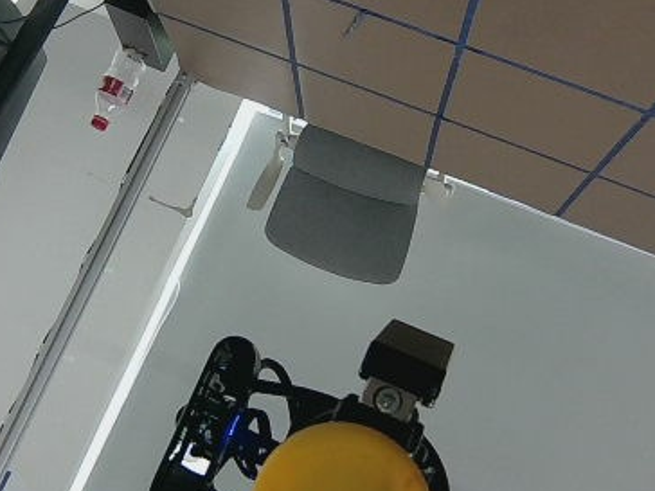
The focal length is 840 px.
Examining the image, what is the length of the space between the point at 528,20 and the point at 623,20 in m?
0.106

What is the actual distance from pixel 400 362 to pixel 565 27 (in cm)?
70.2

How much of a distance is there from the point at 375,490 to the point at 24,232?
267.1cm

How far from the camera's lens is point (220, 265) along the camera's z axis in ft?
8.679

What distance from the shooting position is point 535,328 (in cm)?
256.0

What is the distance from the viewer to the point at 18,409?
140.2cm

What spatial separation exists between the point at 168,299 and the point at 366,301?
0.623 metres

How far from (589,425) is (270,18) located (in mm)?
1806

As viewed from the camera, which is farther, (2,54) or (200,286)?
(200,286)

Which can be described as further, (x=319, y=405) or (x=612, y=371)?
(x=612, y=371)

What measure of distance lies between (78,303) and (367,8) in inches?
28.72

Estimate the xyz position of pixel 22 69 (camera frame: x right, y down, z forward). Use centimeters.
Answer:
(-46.7, -27.0, 126.3)

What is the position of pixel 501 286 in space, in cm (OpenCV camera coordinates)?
(53.1, 12.6, 258.6)

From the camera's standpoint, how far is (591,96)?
102.3 cm

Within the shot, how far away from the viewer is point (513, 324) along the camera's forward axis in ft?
8.418

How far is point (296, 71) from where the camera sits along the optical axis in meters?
1.311

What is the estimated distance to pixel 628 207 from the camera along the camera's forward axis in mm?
1299

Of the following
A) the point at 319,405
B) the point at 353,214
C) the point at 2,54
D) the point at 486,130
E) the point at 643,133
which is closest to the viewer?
the point at 319,405

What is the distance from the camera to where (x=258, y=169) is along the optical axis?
2680 millimetres

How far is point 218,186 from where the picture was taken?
2.681 metres

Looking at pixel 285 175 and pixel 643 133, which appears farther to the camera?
pixel 285 175

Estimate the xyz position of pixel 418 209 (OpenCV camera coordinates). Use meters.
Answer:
(0.284, -0.113, 2.636)

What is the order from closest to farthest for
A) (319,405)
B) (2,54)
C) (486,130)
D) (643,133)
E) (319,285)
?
(319,405), (643,133), (486,130), (2,54), (319,285)
